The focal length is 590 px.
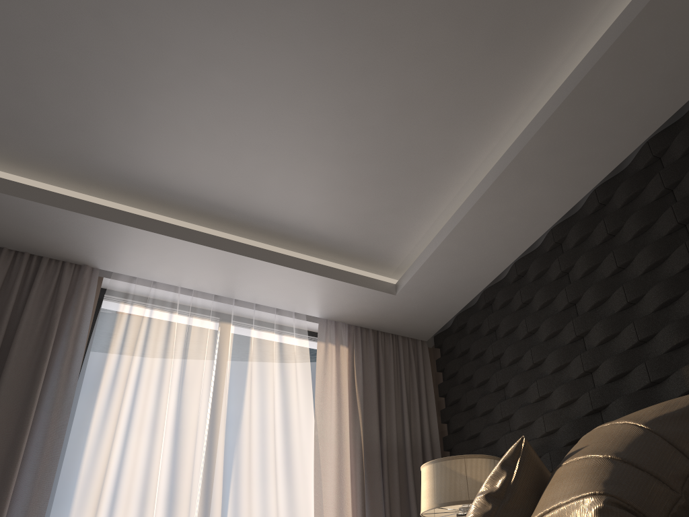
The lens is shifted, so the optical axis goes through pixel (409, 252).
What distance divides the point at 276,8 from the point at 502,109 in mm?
1169

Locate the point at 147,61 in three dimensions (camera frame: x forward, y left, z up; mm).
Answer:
(2577, 1140, 831)

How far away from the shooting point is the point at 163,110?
281 centimetres

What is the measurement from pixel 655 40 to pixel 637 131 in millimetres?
539

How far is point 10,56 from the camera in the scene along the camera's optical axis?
8.24ft

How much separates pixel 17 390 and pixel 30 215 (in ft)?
2.99

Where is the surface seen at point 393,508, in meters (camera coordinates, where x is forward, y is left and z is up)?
(3.92, 0.11, -1.69)

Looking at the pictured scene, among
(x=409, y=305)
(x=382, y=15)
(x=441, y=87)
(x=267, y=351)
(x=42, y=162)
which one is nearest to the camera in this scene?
(x=382, y=15)

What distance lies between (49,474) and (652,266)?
3119 mm

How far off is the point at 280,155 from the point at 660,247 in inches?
76.4

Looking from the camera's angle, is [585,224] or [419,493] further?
[419,493]

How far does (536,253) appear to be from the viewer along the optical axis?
3.68 metres

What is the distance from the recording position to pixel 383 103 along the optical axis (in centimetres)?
286

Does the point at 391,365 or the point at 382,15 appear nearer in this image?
the point at 382,15

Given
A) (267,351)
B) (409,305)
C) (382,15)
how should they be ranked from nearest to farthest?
1. (382,15)
2. (267,351)
3. (409,305)

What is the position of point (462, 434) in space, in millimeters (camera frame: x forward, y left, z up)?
(4111, -367, -1263)

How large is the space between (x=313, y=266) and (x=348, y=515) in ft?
5.15

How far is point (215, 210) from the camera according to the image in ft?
11.5

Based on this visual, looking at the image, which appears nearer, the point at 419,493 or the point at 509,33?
the point at 509,33

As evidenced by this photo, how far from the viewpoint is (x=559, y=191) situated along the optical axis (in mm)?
3233

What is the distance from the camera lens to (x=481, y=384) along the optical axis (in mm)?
3987

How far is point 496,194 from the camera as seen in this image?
3.23 meters

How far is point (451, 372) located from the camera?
435 cm
